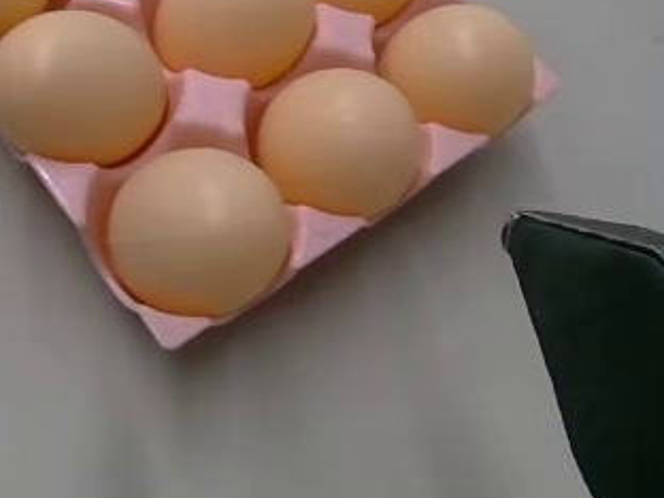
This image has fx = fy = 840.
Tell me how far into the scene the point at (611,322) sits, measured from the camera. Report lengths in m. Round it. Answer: 0.09 m.
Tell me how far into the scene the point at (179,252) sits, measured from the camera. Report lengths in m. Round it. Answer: 0.18 m.
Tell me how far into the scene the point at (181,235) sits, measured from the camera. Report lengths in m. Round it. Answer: 0.18 m.
